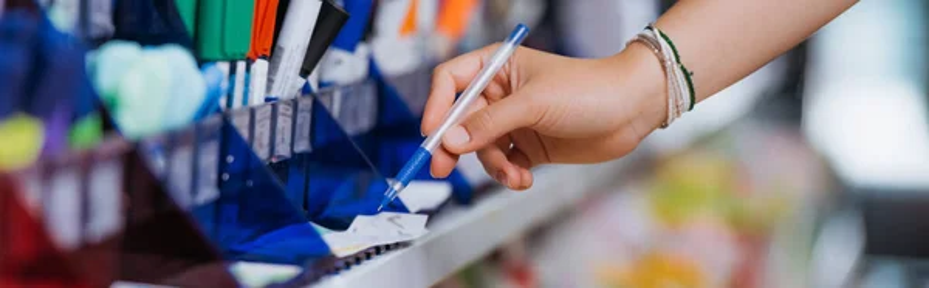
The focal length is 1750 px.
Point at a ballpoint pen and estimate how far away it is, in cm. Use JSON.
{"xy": [454, 113], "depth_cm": 102.9}
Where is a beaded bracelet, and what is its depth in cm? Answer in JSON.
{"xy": [671, 72], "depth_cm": 111.4}
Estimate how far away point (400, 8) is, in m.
1.257
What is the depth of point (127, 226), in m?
0.890
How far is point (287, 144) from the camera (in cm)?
105.1
